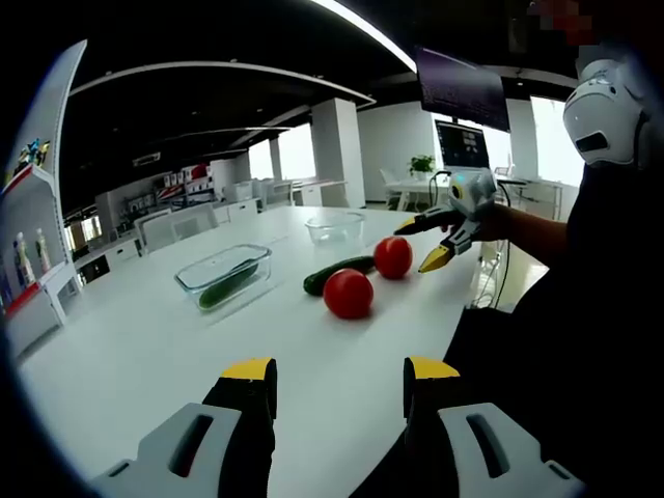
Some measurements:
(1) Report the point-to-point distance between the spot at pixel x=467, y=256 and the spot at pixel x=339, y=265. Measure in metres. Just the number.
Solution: 0.29
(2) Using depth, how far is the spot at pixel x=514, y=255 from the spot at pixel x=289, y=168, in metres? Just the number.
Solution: 5.27
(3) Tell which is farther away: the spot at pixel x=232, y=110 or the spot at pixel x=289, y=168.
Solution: spot at pixel x=289, y=168
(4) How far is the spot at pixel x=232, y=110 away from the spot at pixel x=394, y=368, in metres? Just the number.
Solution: 5.07
